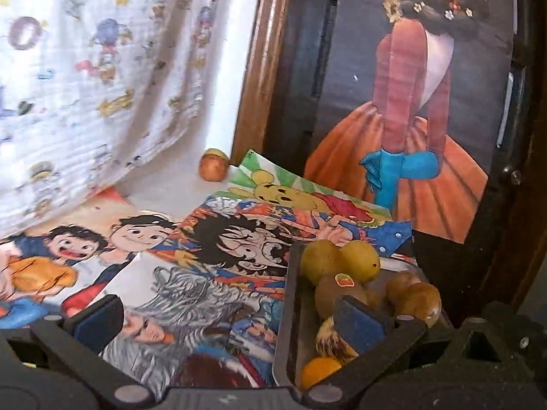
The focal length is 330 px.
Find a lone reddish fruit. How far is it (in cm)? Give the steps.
Pixel: (214, 166)
Opposite edges: (198, 161), (228, 169)
Apparent size = √((228 - 198)² + (169 - 161)²) = 31 px
Real size ≈ 6.6 cm
Distance from the camera = focal length · real size / apparent size = 330 · 6.6 / 31 = 70.3 cm
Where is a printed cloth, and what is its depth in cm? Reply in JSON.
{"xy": [26, 64], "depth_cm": 25.2}
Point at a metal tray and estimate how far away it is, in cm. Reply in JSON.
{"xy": [286, 310], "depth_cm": 31.4}
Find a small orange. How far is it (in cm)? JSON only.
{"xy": [320, 370], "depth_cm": 22.1}
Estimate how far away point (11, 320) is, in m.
0.22
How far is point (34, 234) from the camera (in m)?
0.35
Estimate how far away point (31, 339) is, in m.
0.08
